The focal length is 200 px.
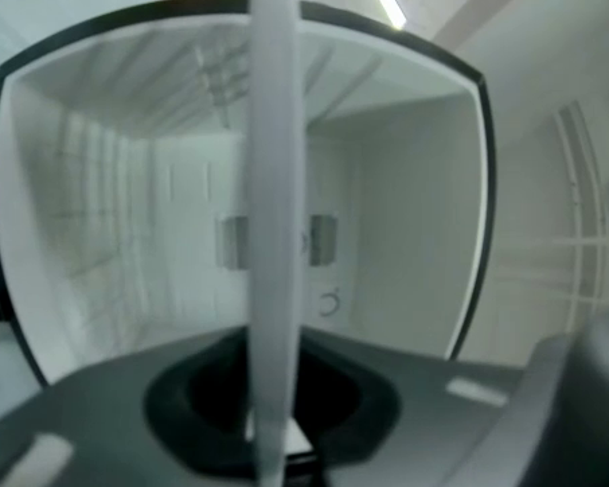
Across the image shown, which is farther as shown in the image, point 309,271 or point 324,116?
point 309,271

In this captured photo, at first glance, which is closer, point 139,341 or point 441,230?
point 441,230

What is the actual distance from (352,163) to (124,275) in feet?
1.294

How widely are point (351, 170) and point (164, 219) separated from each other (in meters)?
0.303

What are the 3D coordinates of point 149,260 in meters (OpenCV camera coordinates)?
(-0.238, 0.031, 0.259)

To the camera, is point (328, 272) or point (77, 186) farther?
point (328, 272)

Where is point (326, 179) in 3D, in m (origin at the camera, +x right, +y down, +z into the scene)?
(0.035, -0.099, 0.310)

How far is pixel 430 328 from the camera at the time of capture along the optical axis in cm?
21.0

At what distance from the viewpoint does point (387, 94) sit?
16.1 centimetres

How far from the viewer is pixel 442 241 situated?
194 mm

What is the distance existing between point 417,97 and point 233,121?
0.205 meters

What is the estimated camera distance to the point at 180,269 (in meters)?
0.278

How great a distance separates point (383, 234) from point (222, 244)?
9.11 inches

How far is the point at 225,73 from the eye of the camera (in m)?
0.116

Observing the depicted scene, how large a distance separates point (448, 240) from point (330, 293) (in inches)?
8.57

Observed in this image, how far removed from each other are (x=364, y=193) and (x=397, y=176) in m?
0.073

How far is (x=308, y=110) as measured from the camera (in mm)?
200

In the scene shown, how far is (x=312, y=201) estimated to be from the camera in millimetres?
312

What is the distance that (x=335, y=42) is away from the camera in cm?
9.6

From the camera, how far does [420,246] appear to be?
22.0 cm

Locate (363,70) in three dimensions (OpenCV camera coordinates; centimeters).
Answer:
(5.2, -13.1, 12.6)
